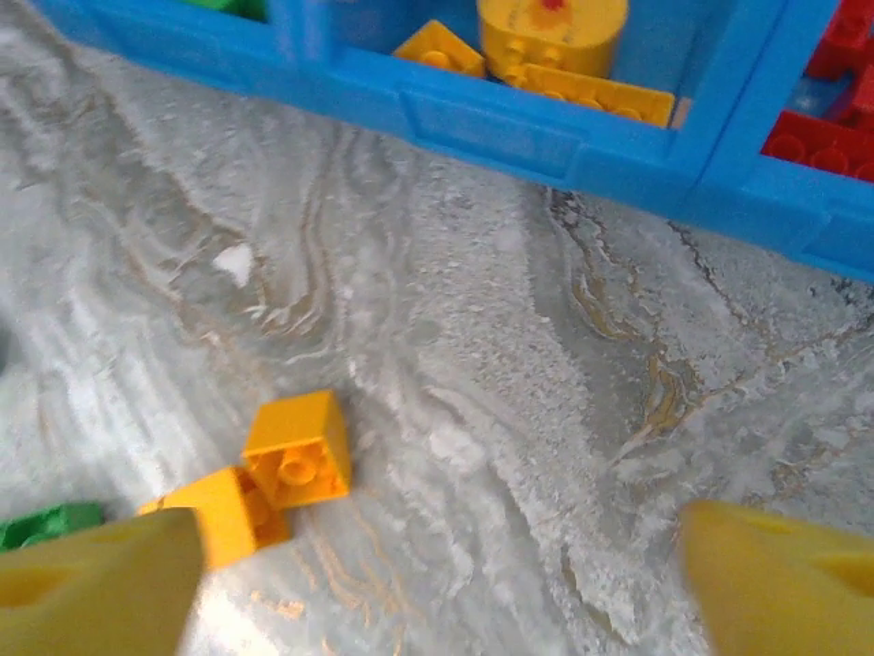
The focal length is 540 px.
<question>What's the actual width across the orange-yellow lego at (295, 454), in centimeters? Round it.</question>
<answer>Approx. 4 centimeters</answer>
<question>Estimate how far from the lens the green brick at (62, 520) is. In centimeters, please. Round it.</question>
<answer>Approx. 21 centimeters</answer>
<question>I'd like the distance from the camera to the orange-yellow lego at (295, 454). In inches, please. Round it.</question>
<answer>Approx. 8 inches</answer>
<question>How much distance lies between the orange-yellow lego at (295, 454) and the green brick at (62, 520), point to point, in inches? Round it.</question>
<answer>Approx. 4 inches</answer>
